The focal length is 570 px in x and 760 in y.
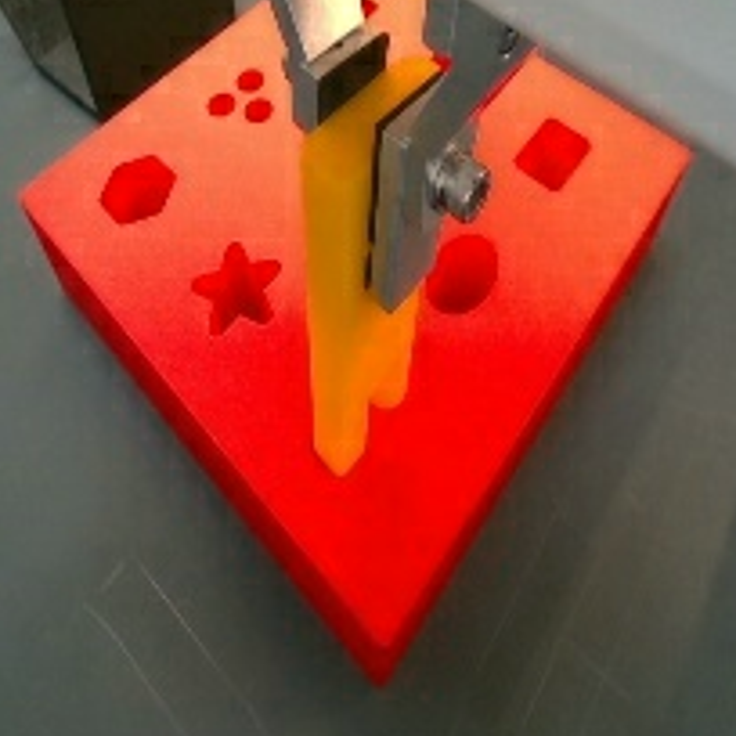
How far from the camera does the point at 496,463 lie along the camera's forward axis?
204mm

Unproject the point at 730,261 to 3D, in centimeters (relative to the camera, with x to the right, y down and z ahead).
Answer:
(19.2, -4.3, 30.9)

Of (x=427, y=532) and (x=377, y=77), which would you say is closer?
(x=377, y=77)

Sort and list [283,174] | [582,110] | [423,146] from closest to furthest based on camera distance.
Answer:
[423,146], [283,174], [582,110]

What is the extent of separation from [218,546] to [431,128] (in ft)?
0.573

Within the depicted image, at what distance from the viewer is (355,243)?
0.443 ft

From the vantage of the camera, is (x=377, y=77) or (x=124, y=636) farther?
(x=124, y=636)

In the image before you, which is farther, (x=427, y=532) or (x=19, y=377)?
(x=19, y=377)

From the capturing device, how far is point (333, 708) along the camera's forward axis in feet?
0.701

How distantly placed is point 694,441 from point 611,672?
0.093 meters

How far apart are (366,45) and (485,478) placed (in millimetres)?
118

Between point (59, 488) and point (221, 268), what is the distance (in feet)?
0.350

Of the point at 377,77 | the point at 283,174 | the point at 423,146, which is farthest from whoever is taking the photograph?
the point at 283,174

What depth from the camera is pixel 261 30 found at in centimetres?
31.1

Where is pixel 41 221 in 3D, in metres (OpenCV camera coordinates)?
(-0.151, -0.051, 0.249)

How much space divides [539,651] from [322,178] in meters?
0.170

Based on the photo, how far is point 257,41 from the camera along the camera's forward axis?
12.08 inches

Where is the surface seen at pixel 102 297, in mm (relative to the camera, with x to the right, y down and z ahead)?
(-113, -22, 232)

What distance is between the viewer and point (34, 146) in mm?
344

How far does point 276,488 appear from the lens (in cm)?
19.8

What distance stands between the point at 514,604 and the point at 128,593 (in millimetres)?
158

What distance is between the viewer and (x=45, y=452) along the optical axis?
10.03 inches

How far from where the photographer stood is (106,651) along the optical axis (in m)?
0.219
